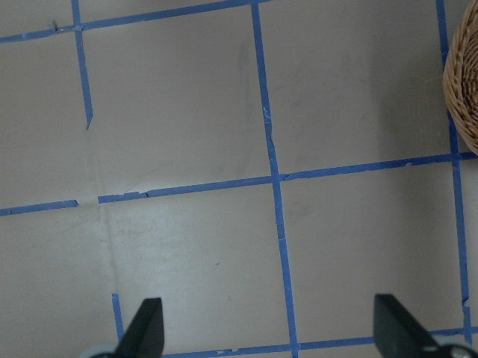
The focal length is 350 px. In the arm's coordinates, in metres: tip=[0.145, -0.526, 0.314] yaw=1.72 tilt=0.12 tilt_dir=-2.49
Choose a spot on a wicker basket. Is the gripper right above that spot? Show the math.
Wicker basket: at (460, 76)
Where the gripper would land: (264, 219)
Gap right in the image: about 0.221 m
Gap up in the image: about 0.164 m
Image right, in the arm's axes = (cos(yaw), sin(yaw)) = (cos(1.72), sin(1.72)) = (-0.149, 0.989)
Image up, in the arm's axes = (-sin(yaw), cos(yaw)) = (-0.989, -0.149)
Move = gap right * image right + gap up * image up = 0.221 * (-0.149, 0.989) + 0.164 * (-0.989, -0.149) = (-0.195, 0.194) m
Goal = tip + move = (0.145, -0.526) + (-0.195, 0.194) = (-0.050, -0.332) m
Length of the move = sqrt((-0.195)^2 + 0.194^2) = 0.275 m
Lined up (within 0.02 m)? 0.275 >= 0.02, so no
